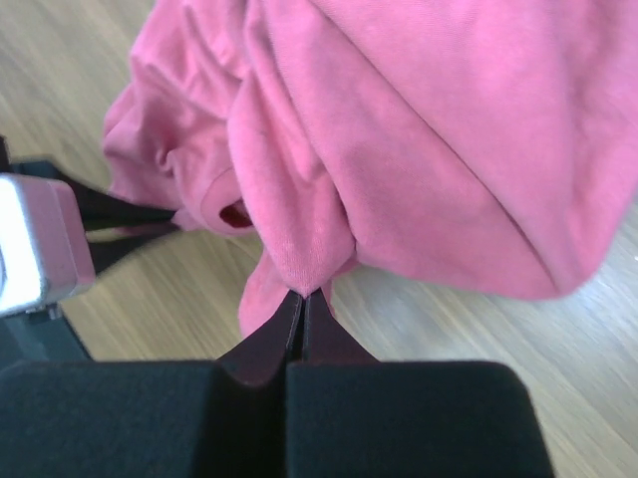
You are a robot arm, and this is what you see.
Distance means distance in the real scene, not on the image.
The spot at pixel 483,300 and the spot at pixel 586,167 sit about 0.089 m from each other.
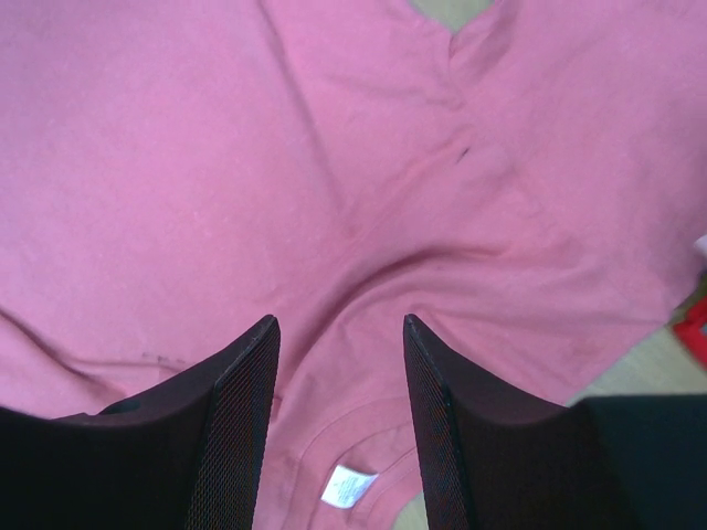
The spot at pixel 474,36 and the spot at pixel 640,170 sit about 0.126 m from each other.
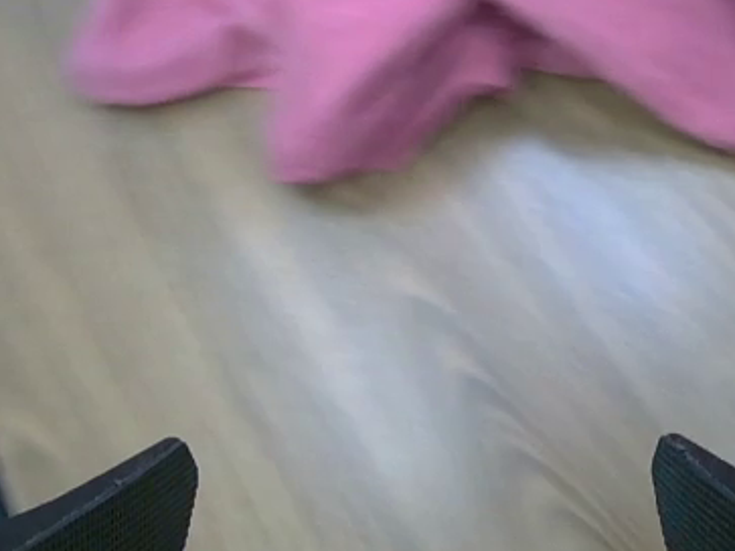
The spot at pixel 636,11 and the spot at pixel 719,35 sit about 0.025 m from each other.
